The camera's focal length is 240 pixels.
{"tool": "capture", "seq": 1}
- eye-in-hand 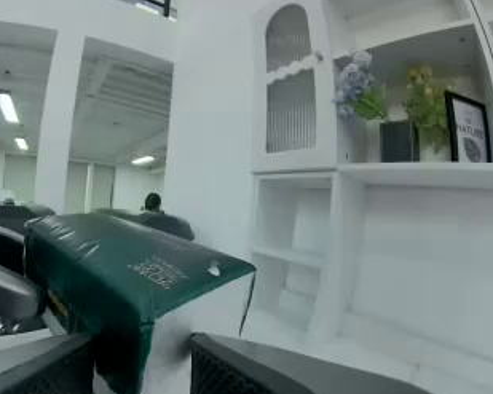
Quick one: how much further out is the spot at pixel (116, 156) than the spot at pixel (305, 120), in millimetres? around 4126 millimetres
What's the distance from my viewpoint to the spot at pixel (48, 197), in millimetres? around 1200 millimetres
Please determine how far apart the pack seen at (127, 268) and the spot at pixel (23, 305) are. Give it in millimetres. around 87 millimetres
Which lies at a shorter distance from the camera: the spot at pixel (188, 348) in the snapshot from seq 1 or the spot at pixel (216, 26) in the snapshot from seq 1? the spot at pixel (188, 348) in the snapshot from seq 1
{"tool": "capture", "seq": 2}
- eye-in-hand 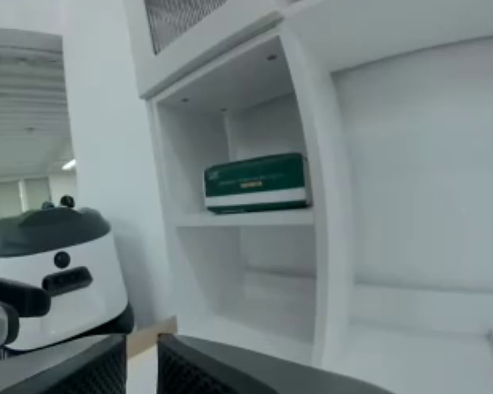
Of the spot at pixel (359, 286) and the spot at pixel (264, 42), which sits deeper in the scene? the spot at pixel (359, 286)
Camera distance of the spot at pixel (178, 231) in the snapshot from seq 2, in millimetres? around 457 millimetres
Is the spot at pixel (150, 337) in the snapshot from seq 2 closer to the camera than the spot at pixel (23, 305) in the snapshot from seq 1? no
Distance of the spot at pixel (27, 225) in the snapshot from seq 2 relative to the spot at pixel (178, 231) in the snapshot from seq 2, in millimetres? around 488 millimetres
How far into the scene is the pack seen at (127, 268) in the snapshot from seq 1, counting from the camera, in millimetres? around 100 millimetres
